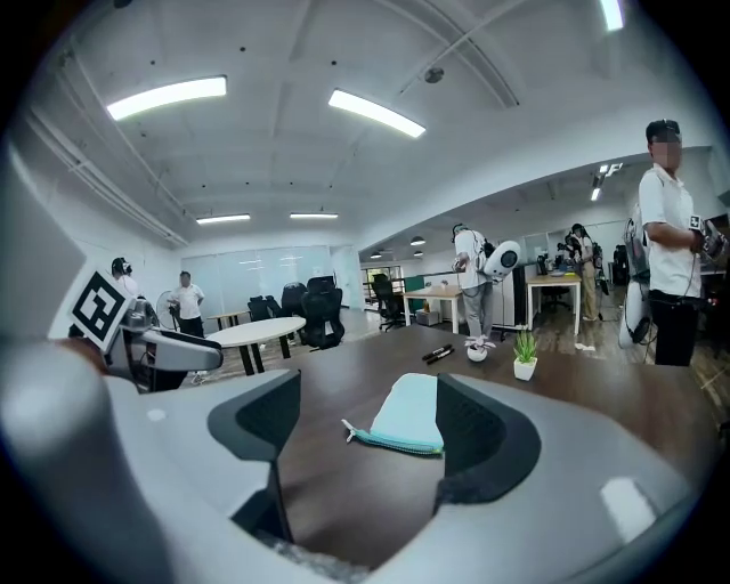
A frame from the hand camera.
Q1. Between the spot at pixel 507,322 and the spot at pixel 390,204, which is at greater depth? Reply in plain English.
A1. From the camera's viewpoint, the farther of the spot at pixel 507,322 and the spot at pixel 390,204 is the spot at pixel 390,204.

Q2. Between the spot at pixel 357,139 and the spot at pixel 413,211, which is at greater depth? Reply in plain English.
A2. From the camera's viewpoint, the farther of the spot at pixel 357,139 and the spot at pixel 413,211 is the spot at pixel 413,211.

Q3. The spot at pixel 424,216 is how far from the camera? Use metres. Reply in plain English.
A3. The spot at pixel 424,216 has a depth from the camera of 3.13 metres.

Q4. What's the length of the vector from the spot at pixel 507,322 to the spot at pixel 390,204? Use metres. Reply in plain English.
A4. In the real scene, the spot at pixel 507,322 and the spot at pixel 390,204 are separated by 3.42 metres, point to point.

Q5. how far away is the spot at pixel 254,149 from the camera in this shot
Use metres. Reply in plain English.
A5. The spot at pixel 254,149 lies at roughly 2.23 metres from the camera.

